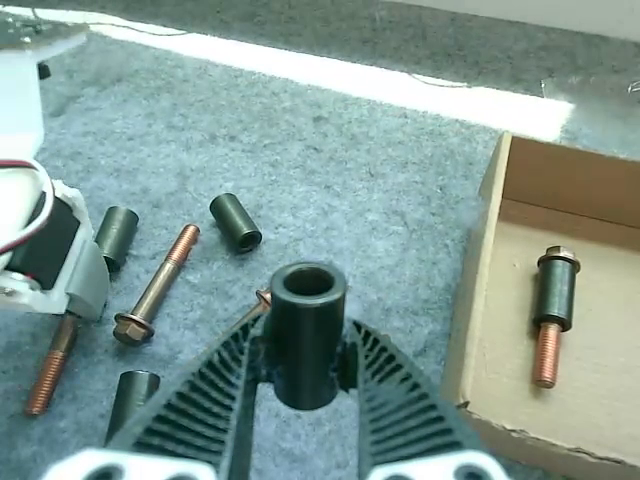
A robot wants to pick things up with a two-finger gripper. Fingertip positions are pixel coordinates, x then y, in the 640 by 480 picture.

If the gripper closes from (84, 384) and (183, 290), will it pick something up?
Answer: No

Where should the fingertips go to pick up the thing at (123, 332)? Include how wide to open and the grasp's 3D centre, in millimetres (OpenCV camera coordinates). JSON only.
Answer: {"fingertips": [[119, 365], [150, 306]], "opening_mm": 33, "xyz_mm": [-98, 47, 227]}

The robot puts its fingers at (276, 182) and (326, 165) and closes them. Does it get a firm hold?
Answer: No

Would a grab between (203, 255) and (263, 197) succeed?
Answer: Yes

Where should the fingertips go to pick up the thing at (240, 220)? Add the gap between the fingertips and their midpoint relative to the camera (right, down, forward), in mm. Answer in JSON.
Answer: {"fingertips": [[204, 242], [265, 213]], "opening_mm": 40, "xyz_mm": [-56, -8, 266]}

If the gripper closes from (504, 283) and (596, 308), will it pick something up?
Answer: Yes

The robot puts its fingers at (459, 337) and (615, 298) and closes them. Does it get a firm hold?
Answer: No

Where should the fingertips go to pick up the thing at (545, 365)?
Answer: [[507, 305], [587, 333]]

